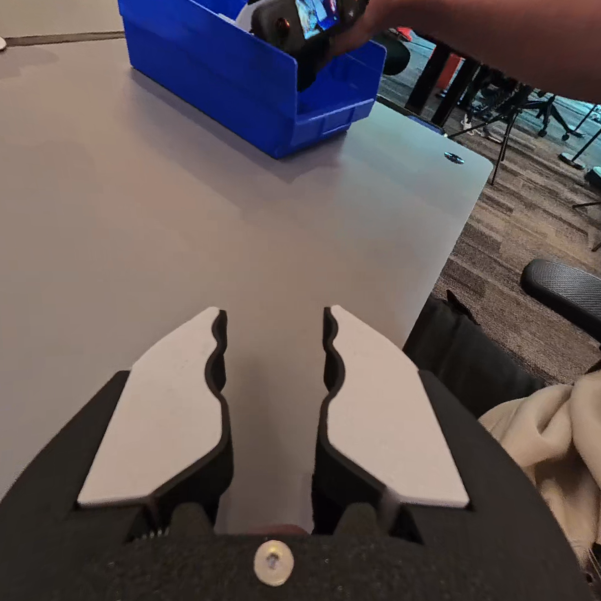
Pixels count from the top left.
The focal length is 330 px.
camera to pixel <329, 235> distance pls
~35.1 cm.
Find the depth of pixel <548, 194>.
~268.2 cm.
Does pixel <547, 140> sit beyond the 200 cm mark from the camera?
Yep.
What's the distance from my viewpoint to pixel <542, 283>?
~38.3 cm.
